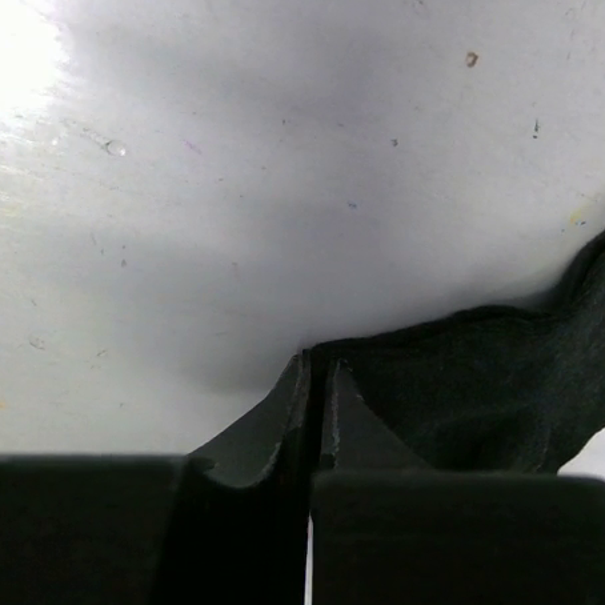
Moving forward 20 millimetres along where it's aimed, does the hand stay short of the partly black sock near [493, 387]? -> no
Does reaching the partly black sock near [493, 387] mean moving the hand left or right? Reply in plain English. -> Compared with the jaws, the partly black sock near [493, 387] is off to the right.
